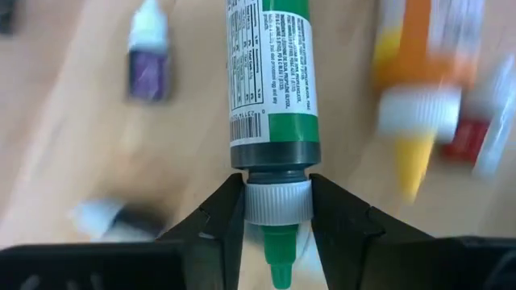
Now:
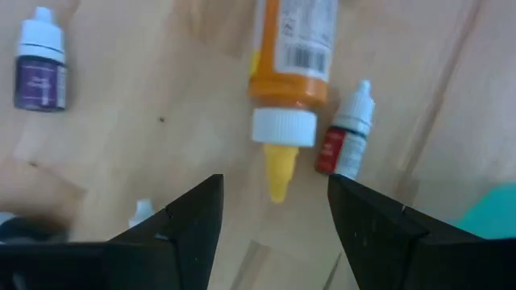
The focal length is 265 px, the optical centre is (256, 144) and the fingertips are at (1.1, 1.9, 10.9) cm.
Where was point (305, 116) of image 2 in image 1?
[448, 100]
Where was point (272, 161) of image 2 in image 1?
[405, 151]
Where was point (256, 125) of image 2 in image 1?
[387, 111]
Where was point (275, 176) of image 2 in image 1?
[408, 167]
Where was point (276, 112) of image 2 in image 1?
[415, 97]
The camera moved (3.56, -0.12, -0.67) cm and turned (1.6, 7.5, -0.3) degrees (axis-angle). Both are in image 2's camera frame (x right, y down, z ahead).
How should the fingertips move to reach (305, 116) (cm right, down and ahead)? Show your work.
In image 1: (448, 100)
Lens distortion: small
With the camera's turn undone = (448, 100) rotated by (-1.6, -7.5, 0.3) degrees = (399, 112)
Shift in x = 399 - 305 = 94 px
Pixels from centre = 399 - 256 = 143 px
Depth = (focal length × move right - pixels from centre × move ahead) / shift = (265 × 3.56 - 143 × (-0.67)) / 94 = (943.4 - (-95.81)) / 94 = 1039.21 / 94 = 11.1 cm
Right of the camera = (x - centre x) × depth / focal length = (305 - 256) × 11.1 / 265 = 2.1 cm
Down from the camera = (y - centre y) × depth / focal length = (116 - 144) × 11.1 / 265 = -1.2 cm
Offset = (right, down, depth) - fingertips = (2.1, -1.2, 11.1) - (1.1, 1.9, 10.9) = (1.0, -3.1, 0.2) cm
Between the fingers? no
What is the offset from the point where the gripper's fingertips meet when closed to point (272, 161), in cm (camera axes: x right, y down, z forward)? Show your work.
In image 1: (405, 151)
Lens distortion: small
With the camera's turn undone = (405, 151) rotated by (-1.6, -7.5, 0.3) degrees = (362, 158)
Shift in x = 362 - 272 = 90 px
Pixels from centre = 362 - 256 = 106 px
Depth = (focal length × move right - pixels from centre × move ahead) / shift = (265 × 3.56 - 106 × (-0.67)) / 90 = (943.4 - (-71.02)) / 90 = 1014.42 / 90 = 11.3 cm
Right of the camera = (x - centre x) × depth / focal length = (272 - 256) × 11.3 / 265 = 0.7 cm
Down from the camera = (y - centre y) × depth / focal length = (161 - 144) × 11.3 / 265 = 0.7 cm
Offset = (right, down, depth) - fingertips = (0.7, 0.7, 11.3) - (1.1, 1.9, 10.9) = (-0.4, -1.2, 0.4) cm
Between the fingers? maybe
